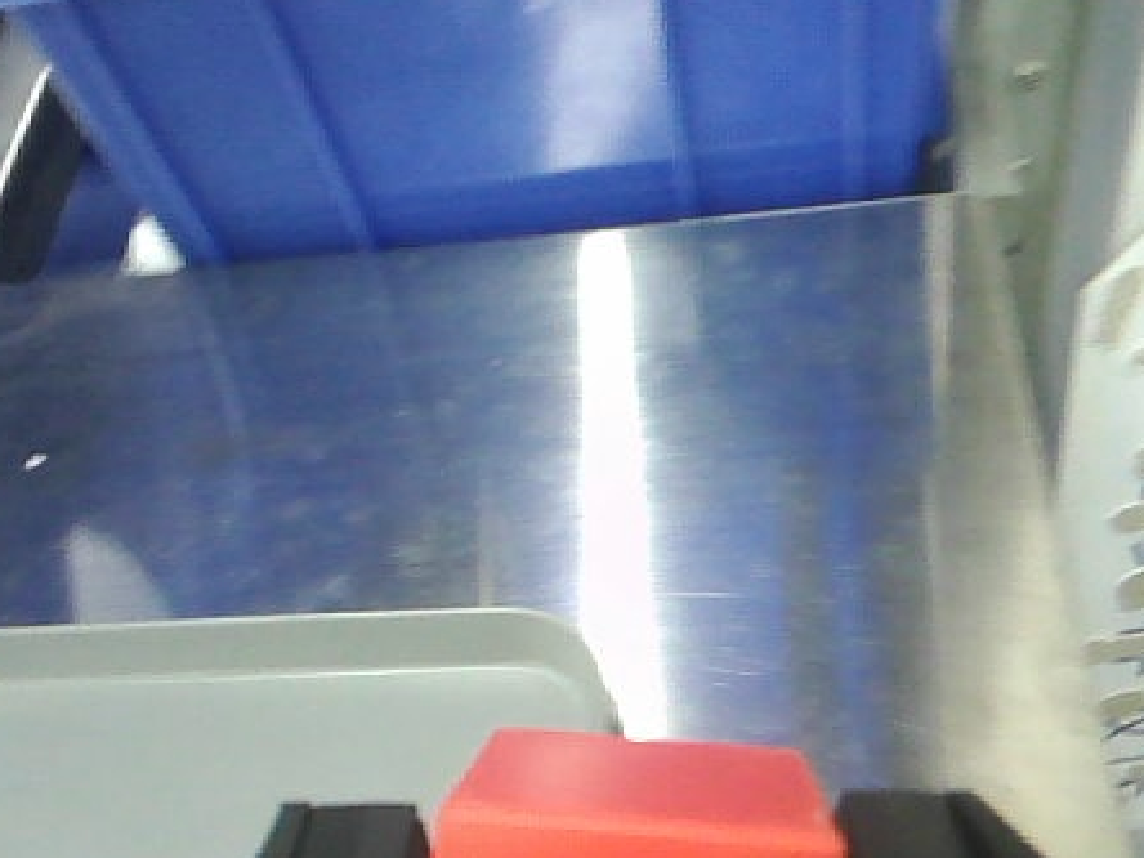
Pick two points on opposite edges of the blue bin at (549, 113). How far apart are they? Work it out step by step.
True size ≈ 32.1 cm
Edge pixels: (78, 113), (941, 113)
Apparent size = 941 - 78 = 863 px
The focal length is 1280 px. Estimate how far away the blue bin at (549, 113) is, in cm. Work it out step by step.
Depth = focal length * true size / apparent size = 1280 * 32.1 / 863 = 47.6 cm
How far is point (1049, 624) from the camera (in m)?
0.356
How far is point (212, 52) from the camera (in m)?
0.447
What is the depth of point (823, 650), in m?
0.361
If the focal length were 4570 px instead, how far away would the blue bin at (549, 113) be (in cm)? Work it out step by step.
Depth = focal length * true size / apparent size = 4570 * 32.1 / 863 = 170.0 cm
